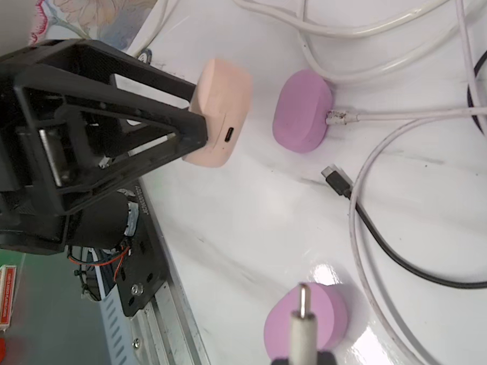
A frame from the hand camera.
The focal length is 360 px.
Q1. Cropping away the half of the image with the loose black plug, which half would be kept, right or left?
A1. left

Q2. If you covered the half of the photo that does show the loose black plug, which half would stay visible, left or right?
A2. left

